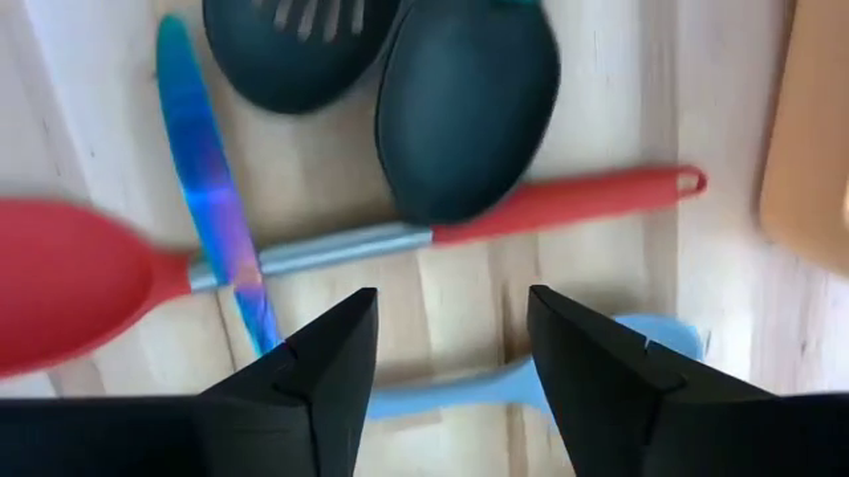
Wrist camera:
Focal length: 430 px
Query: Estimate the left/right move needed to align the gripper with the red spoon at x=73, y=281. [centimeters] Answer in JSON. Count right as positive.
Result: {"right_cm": -15.2}
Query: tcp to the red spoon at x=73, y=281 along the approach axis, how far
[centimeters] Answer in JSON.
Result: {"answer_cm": 6.0}
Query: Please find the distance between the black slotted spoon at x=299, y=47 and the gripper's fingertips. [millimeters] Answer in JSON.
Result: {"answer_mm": 119}
